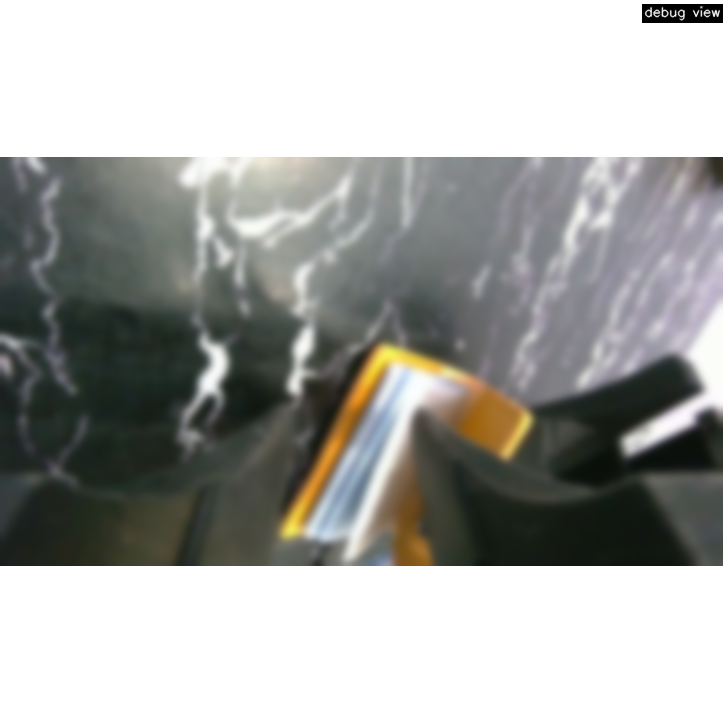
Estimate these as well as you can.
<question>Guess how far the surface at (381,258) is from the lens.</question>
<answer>about 14.5 cm</answer>
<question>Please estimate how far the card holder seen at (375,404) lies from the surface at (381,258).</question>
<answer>about 6.1 cm</answer>
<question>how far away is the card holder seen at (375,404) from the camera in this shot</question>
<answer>about 16.2 cm</answer>
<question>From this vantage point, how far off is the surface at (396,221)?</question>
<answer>about 14.2 cm</answer>
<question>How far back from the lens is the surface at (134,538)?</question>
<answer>about 4.6 cm</answer>
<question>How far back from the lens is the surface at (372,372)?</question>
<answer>about 16.1 cm</answer>
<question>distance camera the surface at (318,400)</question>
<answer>about 15.8 cm</answer>
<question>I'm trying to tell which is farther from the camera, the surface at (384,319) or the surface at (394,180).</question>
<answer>the surface at (384,319)</answer>
